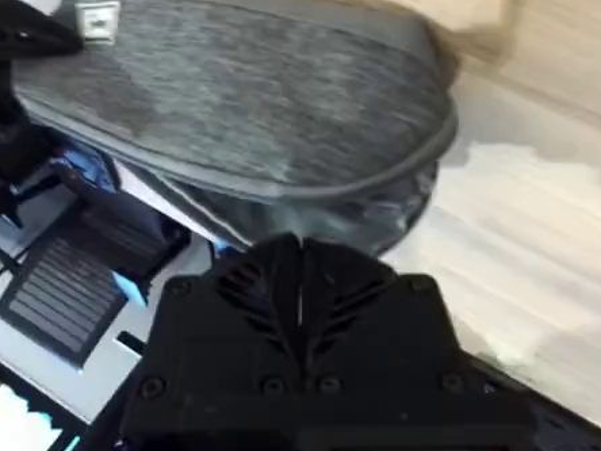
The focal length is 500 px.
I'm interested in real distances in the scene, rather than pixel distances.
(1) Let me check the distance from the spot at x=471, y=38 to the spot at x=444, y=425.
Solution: Around 0.159 meters, point to point.
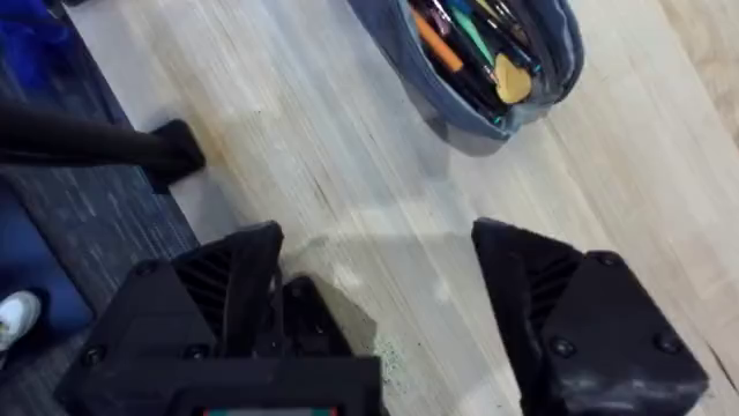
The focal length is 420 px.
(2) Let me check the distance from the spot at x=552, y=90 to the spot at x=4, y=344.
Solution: Around 1.432 meters, point to point.
